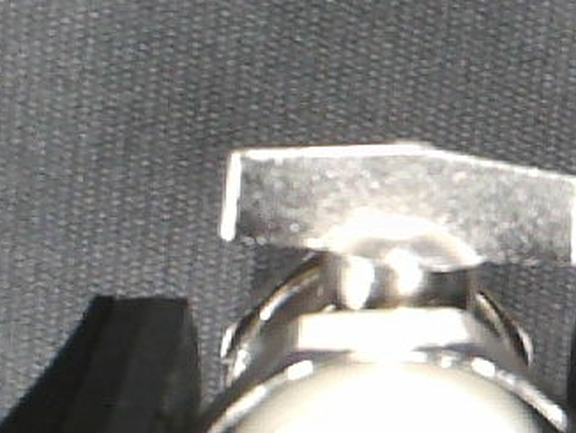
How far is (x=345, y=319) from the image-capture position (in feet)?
0.335

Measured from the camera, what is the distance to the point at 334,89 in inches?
5.37

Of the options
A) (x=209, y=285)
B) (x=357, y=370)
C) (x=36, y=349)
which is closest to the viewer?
(x=357, y=370)

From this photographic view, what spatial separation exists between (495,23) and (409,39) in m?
0.016

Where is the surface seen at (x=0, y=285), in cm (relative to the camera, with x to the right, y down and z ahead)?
(-4.9, 1.1, 16.2)

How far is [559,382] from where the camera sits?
146 millimetres

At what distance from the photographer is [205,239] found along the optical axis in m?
0.153

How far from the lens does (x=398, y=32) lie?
0.463 feet

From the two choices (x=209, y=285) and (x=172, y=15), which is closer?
(x=172, y=15)

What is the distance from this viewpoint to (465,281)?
0.105 m

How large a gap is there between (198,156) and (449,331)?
0.055m

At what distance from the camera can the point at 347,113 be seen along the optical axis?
0.462 ft

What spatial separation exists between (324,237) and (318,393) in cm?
2.1

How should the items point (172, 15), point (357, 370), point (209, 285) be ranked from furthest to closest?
point (209, 285)
point (172, 15)
point (357, 370)

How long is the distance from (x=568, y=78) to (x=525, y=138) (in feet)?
0.079

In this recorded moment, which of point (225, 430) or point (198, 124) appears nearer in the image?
point (225, 430)

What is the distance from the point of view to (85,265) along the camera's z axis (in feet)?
0.498

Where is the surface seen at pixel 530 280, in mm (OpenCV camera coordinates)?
(41, 11, 145)

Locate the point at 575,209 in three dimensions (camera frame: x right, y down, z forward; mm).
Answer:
(36, -1, 106)

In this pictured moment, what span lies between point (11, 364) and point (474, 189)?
0.115m

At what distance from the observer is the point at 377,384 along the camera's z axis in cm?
9.2

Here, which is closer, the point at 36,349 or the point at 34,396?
the point at 34,396
